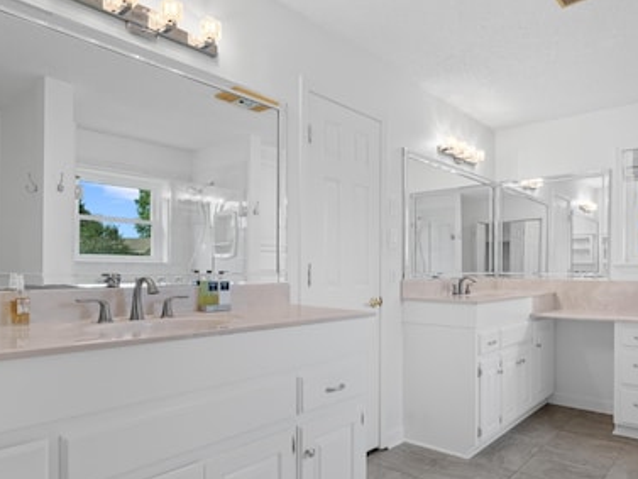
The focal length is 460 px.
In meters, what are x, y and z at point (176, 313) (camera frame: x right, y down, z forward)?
(-0.56, 0.31, 1.94)

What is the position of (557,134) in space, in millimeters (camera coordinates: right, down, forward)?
(2066, -900, 3789)

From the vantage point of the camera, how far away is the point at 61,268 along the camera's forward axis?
171cm

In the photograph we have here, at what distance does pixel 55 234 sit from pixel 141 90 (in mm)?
652

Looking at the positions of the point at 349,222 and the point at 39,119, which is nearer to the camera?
the point at 39,119

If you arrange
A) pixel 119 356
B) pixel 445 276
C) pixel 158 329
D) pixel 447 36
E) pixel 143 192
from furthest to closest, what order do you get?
pixel 445 276 → pixel 447 36 → pixel 143 192 → pixel 158 329 → pixel 119 356

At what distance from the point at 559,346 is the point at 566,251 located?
82 cm

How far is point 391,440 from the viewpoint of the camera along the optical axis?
9.24 feet

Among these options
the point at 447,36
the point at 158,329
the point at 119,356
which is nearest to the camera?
the point at 119,356

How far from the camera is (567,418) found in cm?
322

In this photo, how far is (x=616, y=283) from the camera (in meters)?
3.33

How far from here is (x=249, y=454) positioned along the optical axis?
55.1 inches

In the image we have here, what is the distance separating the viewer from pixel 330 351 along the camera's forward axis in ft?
5.49

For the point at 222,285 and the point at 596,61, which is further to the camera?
the point at 596,61

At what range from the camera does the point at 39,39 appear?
5.70 feet

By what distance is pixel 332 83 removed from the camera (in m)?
2.70

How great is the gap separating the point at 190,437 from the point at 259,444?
0.25 metres

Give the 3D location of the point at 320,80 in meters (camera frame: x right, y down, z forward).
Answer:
(0.03, -0.87, 2.64)

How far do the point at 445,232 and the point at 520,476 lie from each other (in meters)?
1.74

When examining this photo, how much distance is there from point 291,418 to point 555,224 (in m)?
3.13

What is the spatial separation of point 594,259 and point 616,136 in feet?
3.29

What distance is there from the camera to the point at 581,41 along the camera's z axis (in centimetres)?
260

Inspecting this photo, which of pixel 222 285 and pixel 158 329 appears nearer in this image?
pixel 158 329
